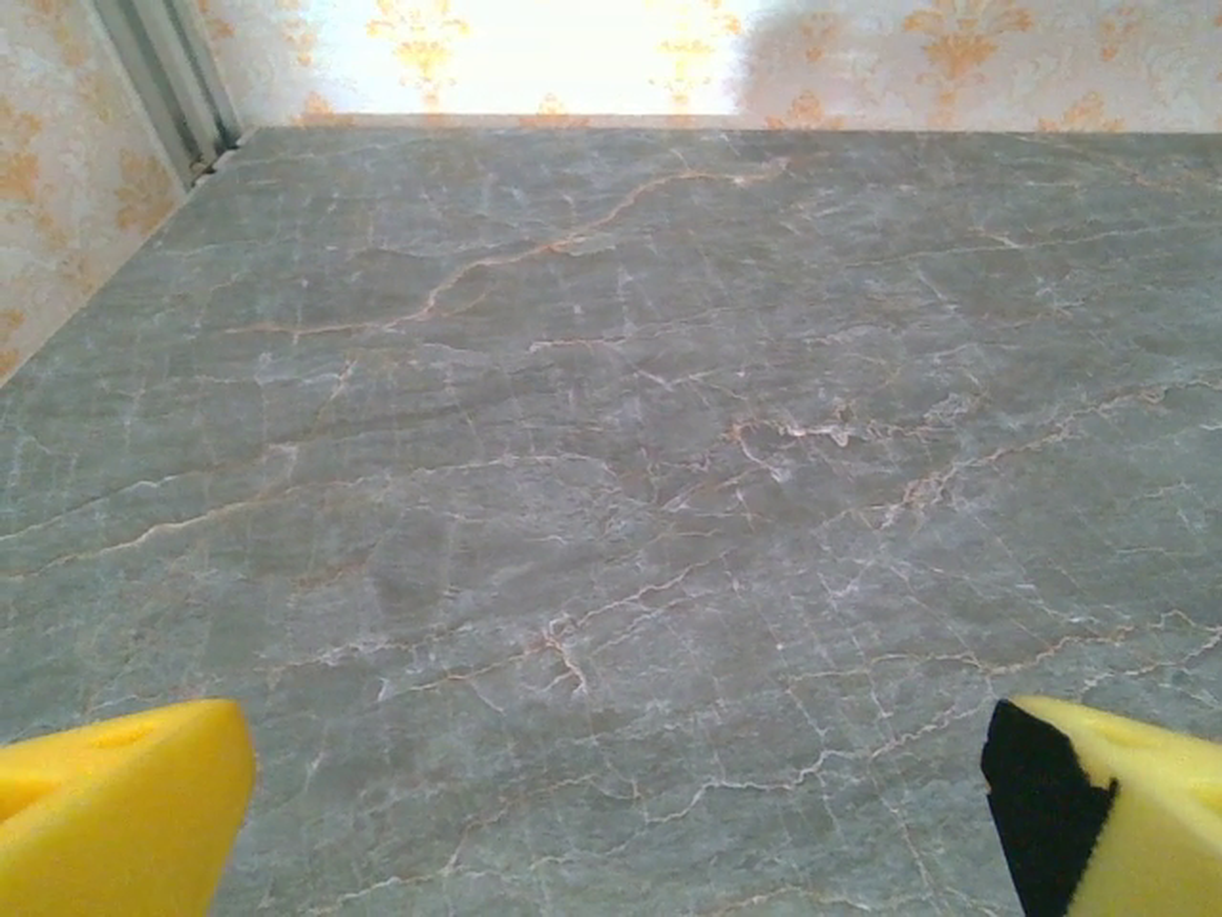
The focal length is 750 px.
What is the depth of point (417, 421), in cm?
25.0
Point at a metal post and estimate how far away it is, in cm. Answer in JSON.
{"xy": [172, 77], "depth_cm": 42.4}
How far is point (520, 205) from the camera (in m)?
0.344
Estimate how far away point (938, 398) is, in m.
0.242
